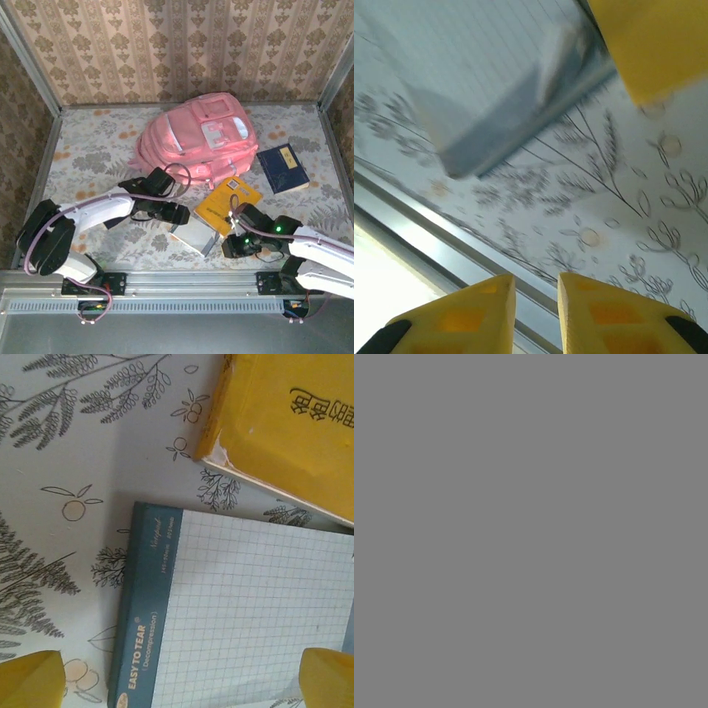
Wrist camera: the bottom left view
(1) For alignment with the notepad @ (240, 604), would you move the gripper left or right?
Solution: right
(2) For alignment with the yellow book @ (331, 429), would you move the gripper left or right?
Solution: right
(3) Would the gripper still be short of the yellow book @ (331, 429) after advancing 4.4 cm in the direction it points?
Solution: yes
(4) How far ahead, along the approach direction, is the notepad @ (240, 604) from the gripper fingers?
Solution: 52 mm
